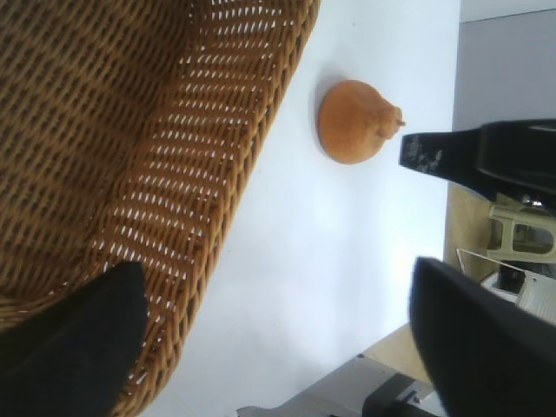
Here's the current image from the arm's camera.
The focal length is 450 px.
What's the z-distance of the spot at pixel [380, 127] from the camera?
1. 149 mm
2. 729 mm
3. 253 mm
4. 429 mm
4

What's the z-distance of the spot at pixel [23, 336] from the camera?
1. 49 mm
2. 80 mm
2

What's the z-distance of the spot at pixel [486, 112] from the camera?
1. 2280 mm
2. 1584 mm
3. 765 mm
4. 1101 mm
4

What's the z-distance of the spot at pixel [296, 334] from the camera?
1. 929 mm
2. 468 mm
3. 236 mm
2

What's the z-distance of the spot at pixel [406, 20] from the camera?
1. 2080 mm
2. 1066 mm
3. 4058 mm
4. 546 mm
4

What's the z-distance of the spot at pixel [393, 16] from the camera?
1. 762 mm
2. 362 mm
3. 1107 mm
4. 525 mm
4

